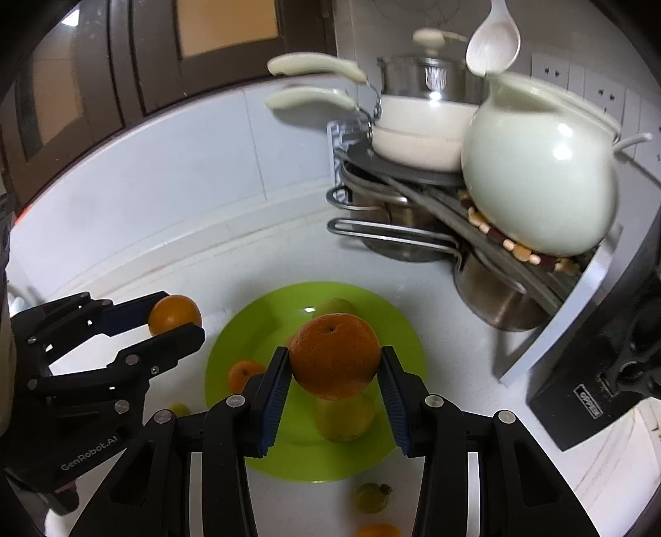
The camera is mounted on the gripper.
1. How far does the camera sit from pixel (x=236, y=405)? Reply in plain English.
Along the camera's viewing axis, pixel (x=236, y=405) is 72 mm out.
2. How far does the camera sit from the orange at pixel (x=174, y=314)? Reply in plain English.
Along the camera's viewing axis, the orange at pixel (x=174, y=314) is 122 mm out.
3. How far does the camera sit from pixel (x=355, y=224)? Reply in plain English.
Along the camera's viewing axis, pixel (x=355, y=224) is 299 mm out.
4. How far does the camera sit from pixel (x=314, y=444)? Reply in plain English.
Along the camera's viewing axis, pixel (x=314, y=444) is 187 mm out.
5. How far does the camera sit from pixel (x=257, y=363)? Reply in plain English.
Along the camera's viewing axis, pixel (x=257, y=363) is 218 mm out.
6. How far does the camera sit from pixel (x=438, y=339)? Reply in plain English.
Along the camera's viewing axis, pixel (x=438, y=339) is 260 mm out.
